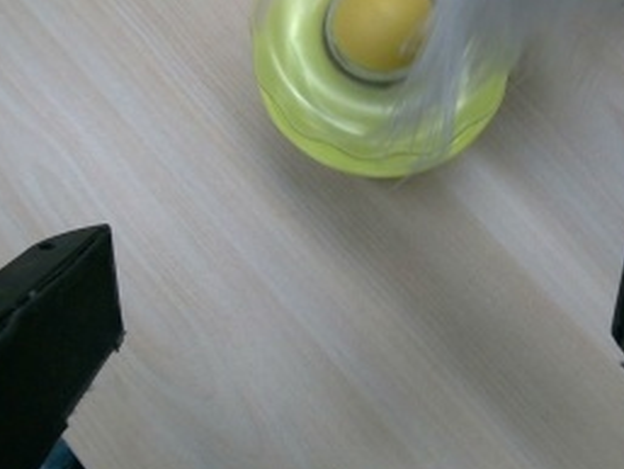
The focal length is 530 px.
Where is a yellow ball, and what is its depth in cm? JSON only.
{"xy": [379, 10], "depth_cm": 15.7}
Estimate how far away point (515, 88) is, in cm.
21.2
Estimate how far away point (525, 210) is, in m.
0.21
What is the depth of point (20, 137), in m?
0.23
